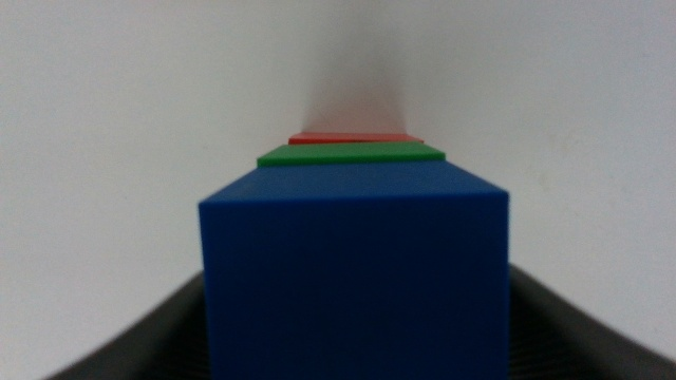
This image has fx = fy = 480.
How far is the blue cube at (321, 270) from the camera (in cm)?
9.2
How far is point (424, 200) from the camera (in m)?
0.089
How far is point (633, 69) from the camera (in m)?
0.214
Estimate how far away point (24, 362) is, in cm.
21.8
